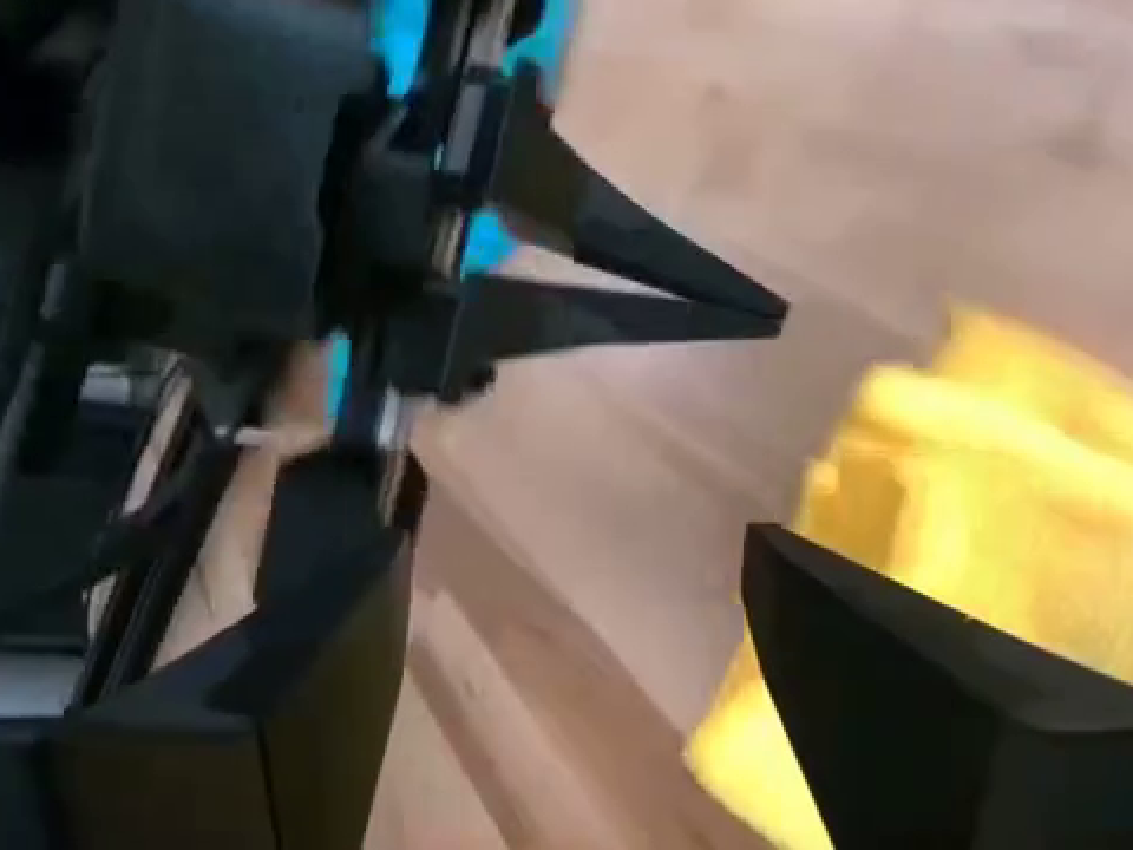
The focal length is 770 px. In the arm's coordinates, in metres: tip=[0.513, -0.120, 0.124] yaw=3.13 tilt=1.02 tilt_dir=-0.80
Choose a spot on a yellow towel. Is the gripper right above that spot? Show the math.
Yellow towel: at (1030, 473)
Where the gripper would land: (942, 599)
Offset right in the picture ≈ 0.025 m
Offset up in the picture ≈ 0.027 m
Picture right, in the arm's axes = (cos(yaw), sin(yaw)) = (cos(3.13), sin(3.13)) = (-1.000, 0.012)
Picture up, in the arm's axes = (-sin(yaw), cos(yaw)) = (-0.012, -1.000)
Move = offset right * picture right + offset up * picture up = 0.025 * (-1.000, 0.012) + 0.027 * (-0.012, -1.000) = (-0.025, -0.027) m
Goal = tip + move = (0.513, -0.120) + (-0.025, -0.027) = (0.488, -0.147) m
Distance to move = sqrt((-0.025)^2 + (-0.027)^2) = 0.037 m
Lined up (within 0.02 m)? 0.037 >= 0.02, so no
